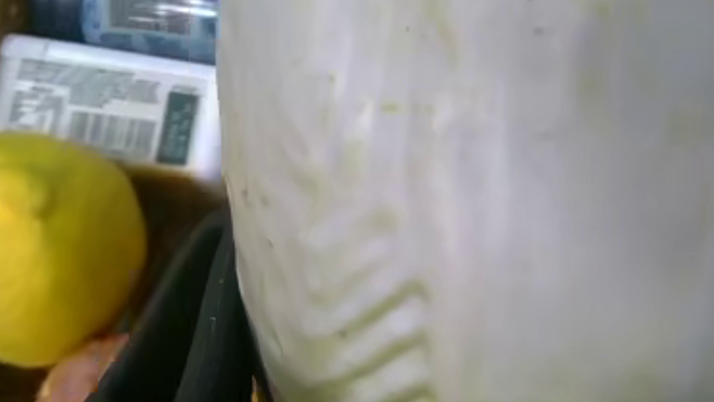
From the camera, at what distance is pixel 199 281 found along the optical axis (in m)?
0.10

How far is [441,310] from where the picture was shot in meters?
0.07

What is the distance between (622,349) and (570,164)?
2.1cm

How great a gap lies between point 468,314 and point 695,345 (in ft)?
0.09

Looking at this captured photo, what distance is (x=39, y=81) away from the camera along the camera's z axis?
22.2 centimetres

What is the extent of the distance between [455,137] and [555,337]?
0.079ft

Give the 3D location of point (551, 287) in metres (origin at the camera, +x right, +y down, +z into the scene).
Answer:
(0.021, 0.009, 0.064)

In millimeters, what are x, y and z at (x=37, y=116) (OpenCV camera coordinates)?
(-102, -27, 219)

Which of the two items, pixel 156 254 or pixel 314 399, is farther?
pixel 156 254

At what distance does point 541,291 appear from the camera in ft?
0.21

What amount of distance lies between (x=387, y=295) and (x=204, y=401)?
0.097 ft

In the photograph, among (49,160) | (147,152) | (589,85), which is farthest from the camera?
(147,152)

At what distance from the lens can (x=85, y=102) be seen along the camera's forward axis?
22.0cm

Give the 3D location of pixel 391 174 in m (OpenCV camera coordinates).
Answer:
(0.004, -0.003, 0.068)

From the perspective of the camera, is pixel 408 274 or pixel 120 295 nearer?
pixel 408 274

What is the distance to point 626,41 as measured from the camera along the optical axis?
0.06 m

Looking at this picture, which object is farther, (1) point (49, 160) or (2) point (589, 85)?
(1) point (49, 160)

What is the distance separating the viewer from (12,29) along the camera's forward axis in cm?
23.0

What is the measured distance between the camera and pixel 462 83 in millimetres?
64

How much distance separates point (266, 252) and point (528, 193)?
3.5 cm

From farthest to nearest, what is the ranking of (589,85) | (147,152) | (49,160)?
(147,152) > (49,160) > (589,85)

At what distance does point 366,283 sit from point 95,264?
0.14 m

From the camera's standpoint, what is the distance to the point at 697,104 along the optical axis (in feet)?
0.20
